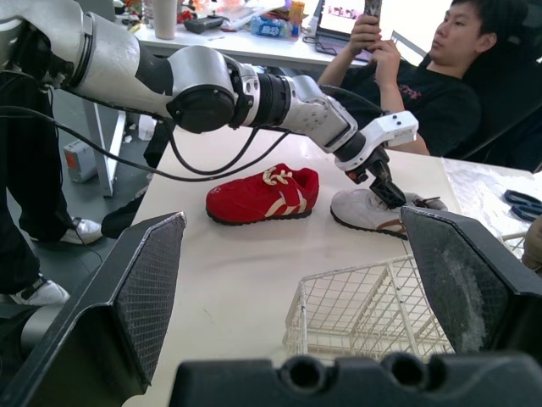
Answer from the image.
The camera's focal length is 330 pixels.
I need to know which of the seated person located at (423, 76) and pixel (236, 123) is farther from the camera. seated person located at (423, 76)
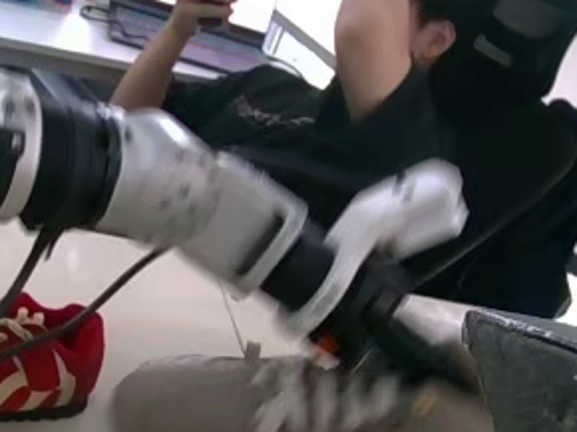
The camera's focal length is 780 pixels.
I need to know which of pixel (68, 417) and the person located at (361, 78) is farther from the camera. person located at (361, 78)
